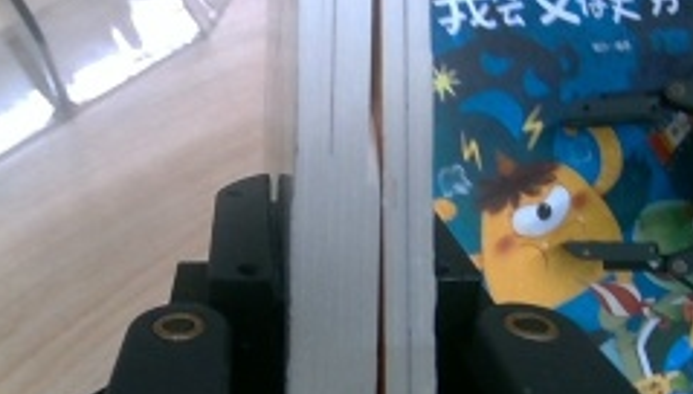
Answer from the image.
Input: Which of these is closer to the viewer: the point at (13, 76) or the point at (578, 314)?
Output: The point at (13, 76).
Input: Which of these is closer to the viewer: the point at (642, 296) or the point at (53, 259)?
Output: The point at (53, 259).
Input: the depth at the point at (671, 1)? [mm]
Output: Around 361 millimetres.
Input: Looking at this photo, what's the depth of the point at (639, 146)? [mm]
Output: Around 350 millimetres.
Input: From this vantage point, how far off is the point at (650, 160)? [mm]
Output: Around 352 millimetres.
